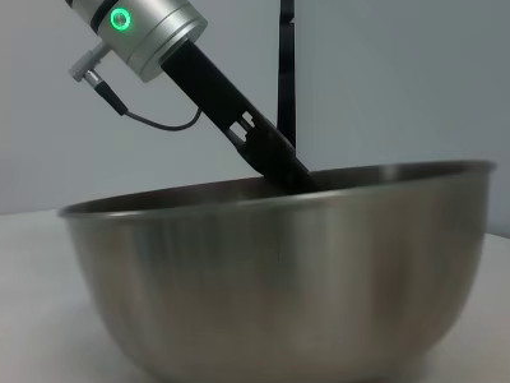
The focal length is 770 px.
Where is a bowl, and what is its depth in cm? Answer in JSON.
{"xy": [237, 289], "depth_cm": 30.3}
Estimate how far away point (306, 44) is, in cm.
94.1
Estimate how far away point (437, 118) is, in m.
0.784
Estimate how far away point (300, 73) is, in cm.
95.8
